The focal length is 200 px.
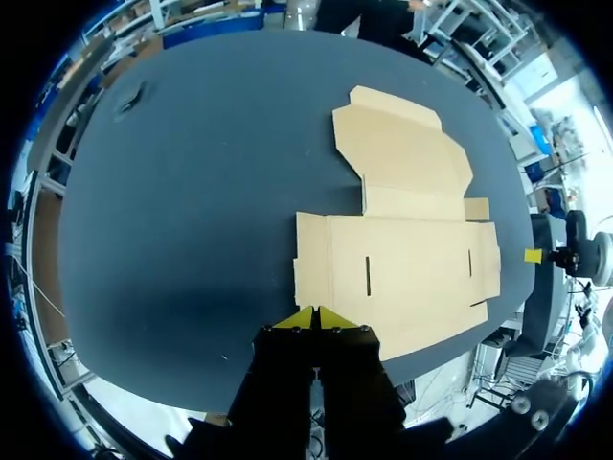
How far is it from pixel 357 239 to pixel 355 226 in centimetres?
1.4

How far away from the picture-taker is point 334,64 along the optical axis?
0.874 feet

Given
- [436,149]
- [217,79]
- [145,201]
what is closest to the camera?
[145,201]

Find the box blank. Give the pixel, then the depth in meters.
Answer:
(402, 231), 0.236 meters

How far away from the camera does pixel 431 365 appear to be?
22.0 centimetres

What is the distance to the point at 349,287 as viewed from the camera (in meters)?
0.21

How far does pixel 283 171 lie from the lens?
21.8cm

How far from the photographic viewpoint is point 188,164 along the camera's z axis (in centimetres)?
19.7

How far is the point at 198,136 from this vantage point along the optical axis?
0.669ft

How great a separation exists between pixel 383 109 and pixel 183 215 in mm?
322

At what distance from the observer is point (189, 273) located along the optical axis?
0.596ft

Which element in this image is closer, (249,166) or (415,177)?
(249,166)

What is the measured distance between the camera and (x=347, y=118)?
9.51 inches

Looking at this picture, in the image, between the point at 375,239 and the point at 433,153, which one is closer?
the point at 375,239

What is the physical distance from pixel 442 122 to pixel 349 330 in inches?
16.78

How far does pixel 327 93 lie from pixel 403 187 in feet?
0.60

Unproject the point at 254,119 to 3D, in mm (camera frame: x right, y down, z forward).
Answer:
(-79, -153, 221)

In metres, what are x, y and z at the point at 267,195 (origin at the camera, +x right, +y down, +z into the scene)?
(-0.051, -0.044, 0.210)
